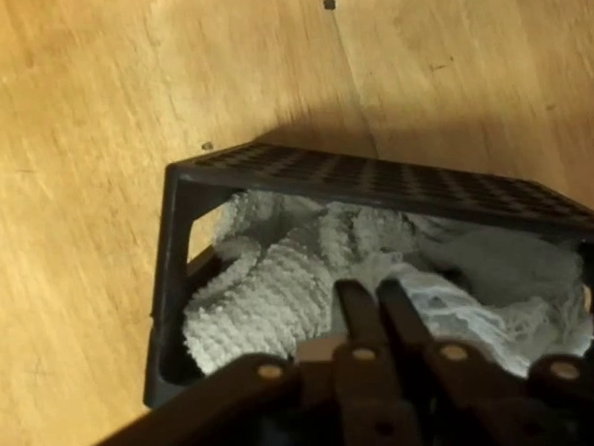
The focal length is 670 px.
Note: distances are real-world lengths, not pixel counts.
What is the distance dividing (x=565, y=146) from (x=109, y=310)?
9.39 inches

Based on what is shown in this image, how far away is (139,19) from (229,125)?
0.07 meters

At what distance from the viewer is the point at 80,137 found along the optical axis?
1.111ft

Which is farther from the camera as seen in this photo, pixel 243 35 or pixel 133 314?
pixel 133 314

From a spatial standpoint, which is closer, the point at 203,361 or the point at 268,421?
the point at 268,421

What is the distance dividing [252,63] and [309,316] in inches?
5.78

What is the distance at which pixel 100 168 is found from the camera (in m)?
0.34

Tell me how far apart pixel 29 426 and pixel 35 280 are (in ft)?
0.29

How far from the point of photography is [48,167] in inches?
13.51

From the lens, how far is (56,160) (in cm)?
34.2

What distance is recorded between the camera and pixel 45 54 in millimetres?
333

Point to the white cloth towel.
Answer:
(256, 308)

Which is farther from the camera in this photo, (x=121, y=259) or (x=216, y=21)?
(x=121, y=259)

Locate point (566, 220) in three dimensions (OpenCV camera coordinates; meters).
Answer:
(0.079, -0.001, 0.205)

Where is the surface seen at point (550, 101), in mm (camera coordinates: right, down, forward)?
(112, -54, 309)

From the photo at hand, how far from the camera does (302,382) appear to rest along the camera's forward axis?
124 millimetres

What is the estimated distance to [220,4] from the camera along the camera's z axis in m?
0.32

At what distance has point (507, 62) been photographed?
0.31 m
